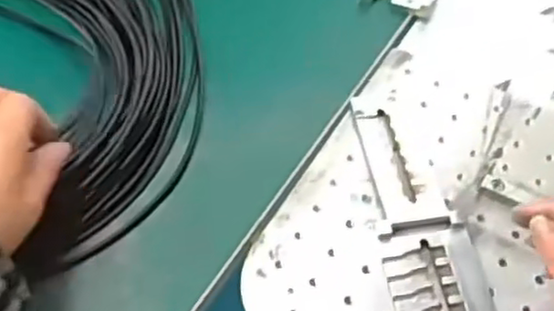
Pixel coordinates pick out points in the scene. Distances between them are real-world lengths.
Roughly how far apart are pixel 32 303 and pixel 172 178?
123mm

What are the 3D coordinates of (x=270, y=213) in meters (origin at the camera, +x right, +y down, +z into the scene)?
(-0.004, 0.040, 0.453)

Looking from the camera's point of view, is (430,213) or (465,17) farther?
(465,17)

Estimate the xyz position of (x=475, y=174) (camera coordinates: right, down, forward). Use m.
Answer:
(0.140, 0.014, 0.470)

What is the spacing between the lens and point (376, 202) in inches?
17.86

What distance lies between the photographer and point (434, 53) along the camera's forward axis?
21.72 inches

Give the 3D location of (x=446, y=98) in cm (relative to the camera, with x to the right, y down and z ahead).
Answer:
(13.0, -4.3, 51.6)

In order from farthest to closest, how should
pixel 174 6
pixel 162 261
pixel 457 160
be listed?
1. pixel 174 6
2. pixel 457 160
3. pixel 162 261

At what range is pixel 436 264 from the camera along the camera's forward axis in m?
0.423

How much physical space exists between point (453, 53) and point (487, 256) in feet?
0.636

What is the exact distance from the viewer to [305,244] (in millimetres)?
438

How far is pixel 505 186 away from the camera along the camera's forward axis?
0.460 m

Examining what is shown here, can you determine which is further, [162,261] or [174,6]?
[174,6]

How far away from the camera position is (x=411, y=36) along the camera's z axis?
565 millimetres

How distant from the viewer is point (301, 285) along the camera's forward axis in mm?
421

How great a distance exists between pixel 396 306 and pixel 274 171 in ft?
0.478

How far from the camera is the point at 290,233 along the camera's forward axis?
44.2cm

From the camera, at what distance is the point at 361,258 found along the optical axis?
16.95 inches

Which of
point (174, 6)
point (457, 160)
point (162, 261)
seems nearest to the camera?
point (162, 261)

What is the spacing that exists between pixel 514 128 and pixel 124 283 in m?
0.298

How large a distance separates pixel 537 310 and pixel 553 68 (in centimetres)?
22.6

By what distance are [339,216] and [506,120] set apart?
0.505 ft
